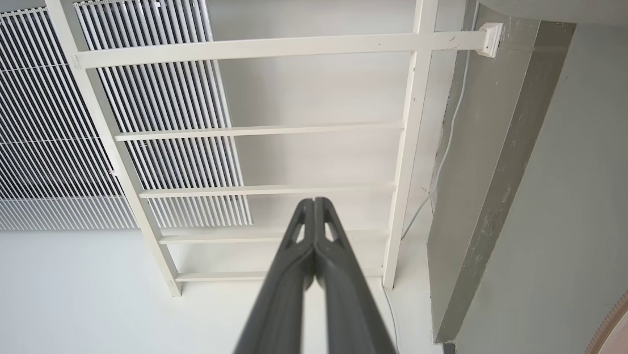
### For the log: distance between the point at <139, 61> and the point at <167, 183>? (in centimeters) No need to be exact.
The Euclidean distance from the point at <139, 61> to the point at <167, 183> measures 44 cm.

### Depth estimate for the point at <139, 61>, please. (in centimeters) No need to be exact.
From the viewpoint of this photo, the point at <139, 61> is 67 cm away.

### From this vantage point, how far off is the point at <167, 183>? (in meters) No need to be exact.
Looking through the camera, the point at <167, 183> is about 0.97 m away.

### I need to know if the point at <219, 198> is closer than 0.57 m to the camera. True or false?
false

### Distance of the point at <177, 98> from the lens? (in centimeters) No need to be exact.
The point at <177, 98> appears at a camera distance of 81 cm.

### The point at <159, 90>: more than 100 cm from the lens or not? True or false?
false

